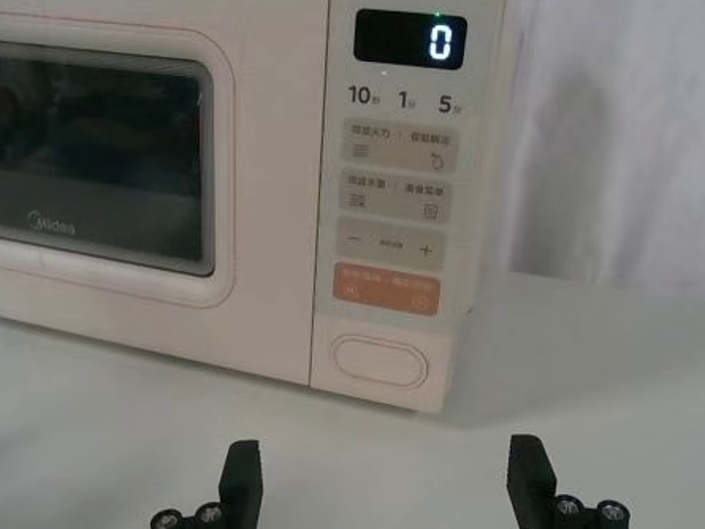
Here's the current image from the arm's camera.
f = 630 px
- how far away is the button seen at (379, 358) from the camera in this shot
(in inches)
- 14.1in
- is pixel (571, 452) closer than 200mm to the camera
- nope
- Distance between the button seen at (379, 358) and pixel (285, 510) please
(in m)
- 0.097m
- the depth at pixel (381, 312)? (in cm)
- 34.7cm
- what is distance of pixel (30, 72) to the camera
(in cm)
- 35.1cm
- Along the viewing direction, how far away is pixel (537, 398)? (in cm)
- 41.2cm
